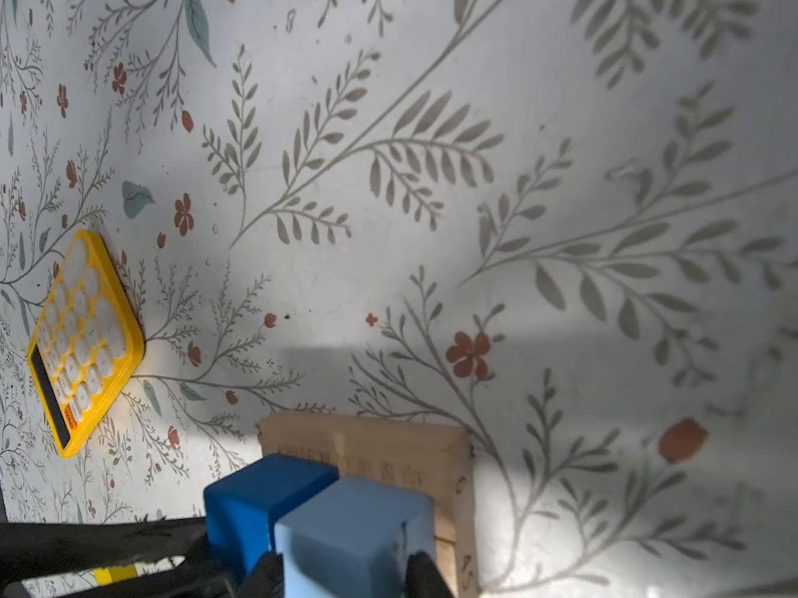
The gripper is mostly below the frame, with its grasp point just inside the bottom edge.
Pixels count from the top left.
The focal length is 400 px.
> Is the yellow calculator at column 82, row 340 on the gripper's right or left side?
Left
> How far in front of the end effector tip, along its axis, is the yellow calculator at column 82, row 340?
6 in
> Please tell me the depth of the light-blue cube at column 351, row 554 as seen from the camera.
3 in
